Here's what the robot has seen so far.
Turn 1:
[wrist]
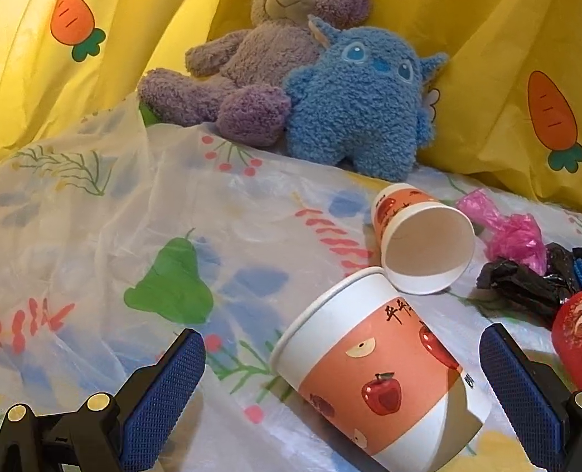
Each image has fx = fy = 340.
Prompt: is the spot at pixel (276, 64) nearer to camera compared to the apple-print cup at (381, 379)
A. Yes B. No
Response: B

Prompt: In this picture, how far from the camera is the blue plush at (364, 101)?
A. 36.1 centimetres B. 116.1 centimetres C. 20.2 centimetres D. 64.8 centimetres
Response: A

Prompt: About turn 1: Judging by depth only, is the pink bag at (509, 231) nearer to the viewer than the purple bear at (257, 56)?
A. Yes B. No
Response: A

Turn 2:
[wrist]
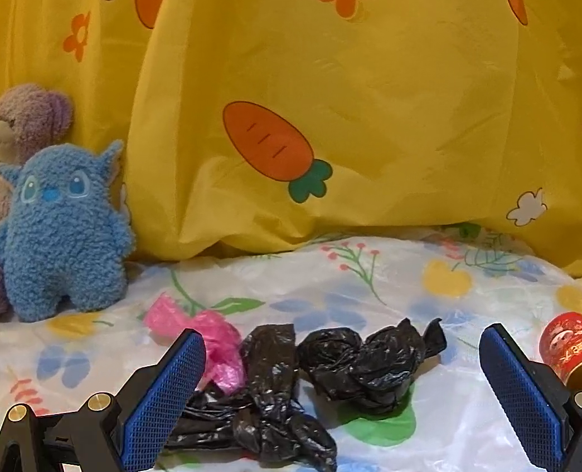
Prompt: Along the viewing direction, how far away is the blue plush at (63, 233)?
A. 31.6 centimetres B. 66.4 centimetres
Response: A

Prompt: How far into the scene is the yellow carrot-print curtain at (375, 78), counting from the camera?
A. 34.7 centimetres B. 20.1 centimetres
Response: A

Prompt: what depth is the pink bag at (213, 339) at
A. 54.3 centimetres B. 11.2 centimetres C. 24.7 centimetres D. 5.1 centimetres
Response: C

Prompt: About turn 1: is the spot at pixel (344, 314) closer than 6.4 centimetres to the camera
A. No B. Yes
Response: A

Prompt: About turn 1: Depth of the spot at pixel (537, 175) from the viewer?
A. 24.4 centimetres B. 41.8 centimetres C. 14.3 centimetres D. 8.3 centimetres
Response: B

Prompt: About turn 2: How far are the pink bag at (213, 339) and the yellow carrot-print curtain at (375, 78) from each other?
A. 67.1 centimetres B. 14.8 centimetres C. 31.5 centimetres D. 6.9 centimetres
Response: C

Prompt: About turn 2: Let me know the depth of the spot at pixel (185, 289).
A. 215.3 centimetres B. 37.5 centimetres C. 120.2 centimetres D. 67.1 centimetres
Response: B

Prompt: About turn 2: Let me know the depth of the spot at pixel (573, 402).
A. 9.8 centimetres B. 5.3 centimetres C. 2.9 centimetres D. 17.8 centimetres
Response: B

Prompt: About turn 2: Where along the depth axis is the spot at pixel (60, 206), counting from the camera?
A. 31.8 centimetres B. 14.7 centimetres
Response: A

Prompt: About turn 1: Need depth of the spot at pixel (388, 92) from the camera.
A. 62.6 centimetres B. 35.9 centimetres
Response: B

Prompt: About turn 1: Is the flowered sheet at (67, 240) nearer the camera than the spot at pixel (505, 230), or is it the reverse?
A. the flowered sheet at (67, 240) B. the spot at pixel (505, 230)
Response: A

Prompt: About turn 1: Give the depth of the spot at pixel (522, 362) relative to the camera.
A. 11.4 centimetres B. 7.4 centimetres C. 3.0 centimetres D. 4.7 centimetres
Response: B

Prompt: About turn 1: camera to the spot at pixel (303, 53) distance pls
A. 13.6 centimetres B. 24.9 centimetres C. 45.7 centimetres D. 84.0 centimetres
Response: C

